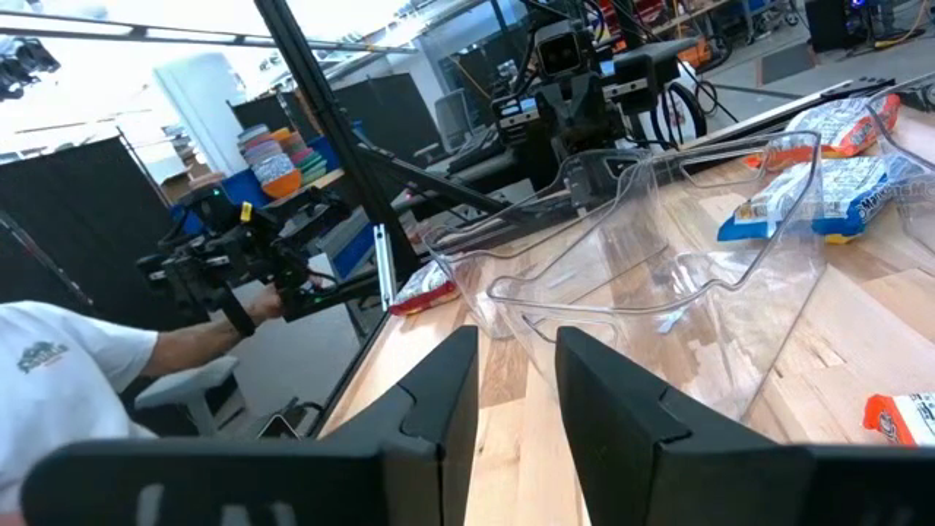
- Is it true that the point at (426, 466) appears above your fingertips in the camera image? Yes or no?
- No
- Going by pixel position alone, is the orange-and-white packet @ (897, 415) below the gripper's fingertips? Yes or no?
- Yes
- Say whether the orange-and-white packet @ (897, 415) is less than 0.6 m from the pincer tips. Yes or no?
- Yes
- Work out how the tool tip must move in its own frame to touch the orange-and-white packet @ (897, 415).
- Right by 0.195 m; down by 0.089 m; forward by 0.087 m
